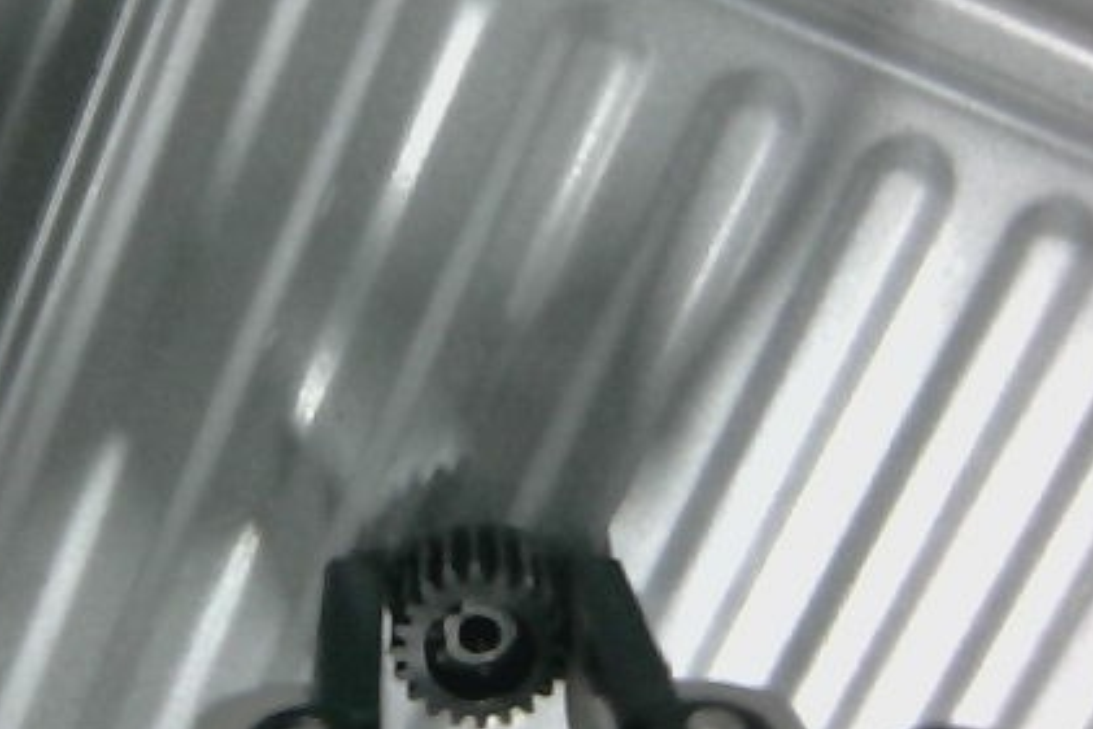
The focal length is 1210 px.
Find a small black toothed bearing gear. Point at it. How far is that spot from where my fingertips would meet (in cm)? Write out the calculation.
Where the fingertips would meet: at (470, 634), depth ≈ 16.0 cm
Small black toothed bearing gear: at (476, 590), depth ≈ 14.2 cm
Ahead = object depth − fingertip depth = 14.2 − 16.0 = -1.8 cm
Right of the fingertips ≈ -0.1 cm
Down from the fingertips ≈ -1.2 cm
Total distance = √(ahead² + right² + down²) = √((-1.8)² + (-0.1)² + (-1.2)²) = 2.2 cm
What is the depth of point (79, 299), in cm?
14.8
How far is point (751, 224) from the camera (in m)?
0.145
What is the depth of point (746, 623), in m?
0.154
